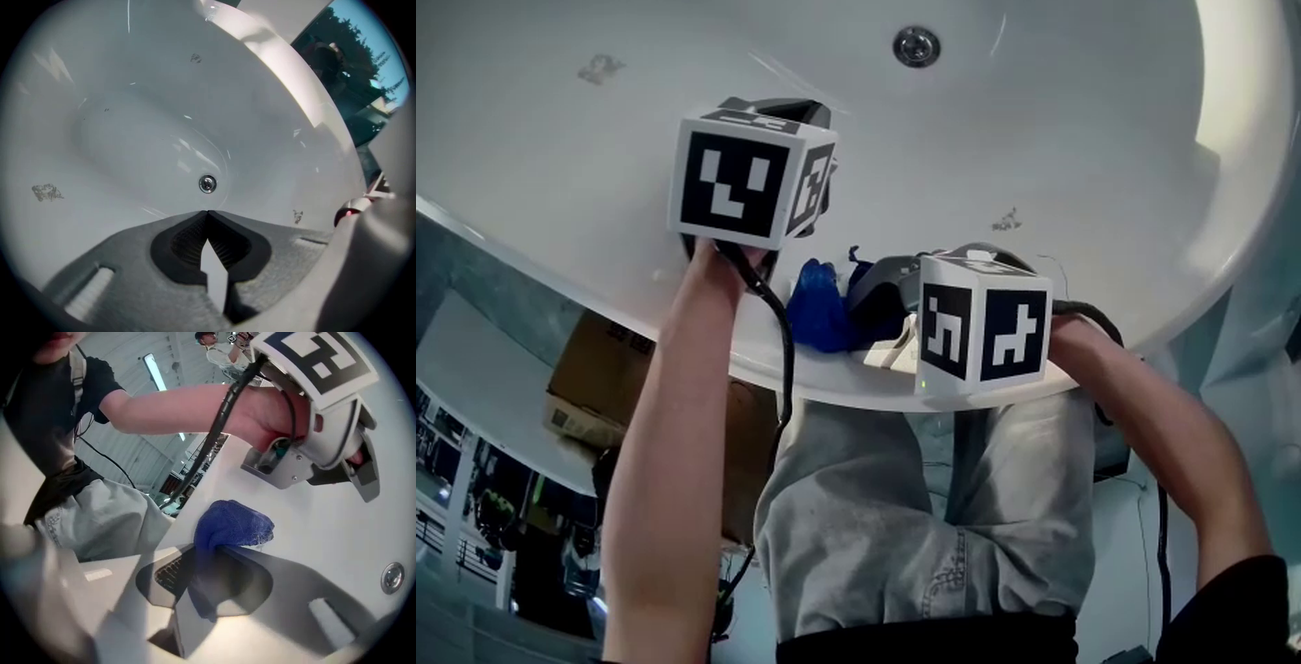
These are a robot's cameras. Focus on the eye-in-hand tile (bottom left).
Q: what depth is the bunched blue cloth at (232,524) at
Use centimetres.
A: 11.1 centimetres
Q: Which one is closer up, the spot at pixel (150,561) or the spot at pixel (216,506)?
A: the spot at pixel (150,561)
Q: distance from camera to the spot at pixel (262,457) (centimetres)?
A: 9.6 centimetres
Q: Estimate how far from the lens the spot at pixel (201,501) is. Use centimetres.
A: 14.6 centimetres
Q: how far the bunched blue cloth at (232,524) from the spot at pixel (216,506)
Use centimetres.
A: 2.9 centimetres
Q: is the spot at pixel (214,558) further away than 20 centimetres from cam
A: no
